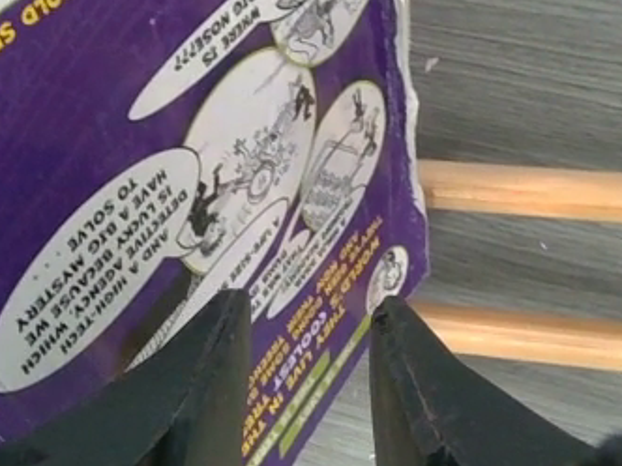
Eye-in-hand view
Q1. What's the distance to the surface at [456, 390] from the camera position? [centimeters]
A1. 9.6 centimeters

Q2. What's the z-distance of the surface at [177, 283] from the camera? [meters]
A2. 0.146 meters

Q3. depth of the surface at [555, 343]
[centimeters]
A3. 24.5 centimeters

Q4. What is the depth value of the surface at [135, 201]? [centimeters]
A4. 13.1 centimeters

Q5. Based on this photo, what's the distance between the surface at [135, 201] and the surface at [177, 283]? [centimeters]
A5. 2.1 centimeters

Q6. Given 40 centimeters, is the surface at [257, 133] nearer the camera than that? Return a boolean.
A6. True

